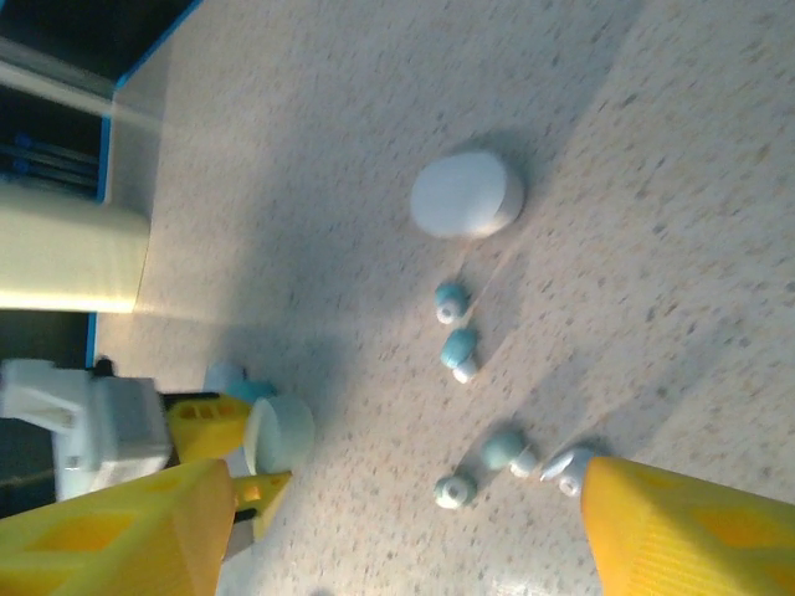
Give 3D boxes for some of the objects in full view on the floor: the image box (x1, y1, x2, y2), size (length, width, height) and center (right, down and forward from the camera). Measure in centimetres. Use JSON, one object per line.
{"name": "white oval container", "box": [410, 151, 525, 238], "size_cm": [5.7, 4.1, 2.7], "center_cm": [3.7, -5.0, 25.3]}
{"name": "blue plastic object", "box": [434, 473, 477, 509], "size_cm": [1.9, 1.5, 2.0], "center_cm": [2.9, 9.9, 24.6]}
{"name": "blue plastic object", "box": [435, 282, 470, 324], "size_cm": [2.2, 1.3, 1.8], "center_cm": [3.0, 0.3, 25.9]}

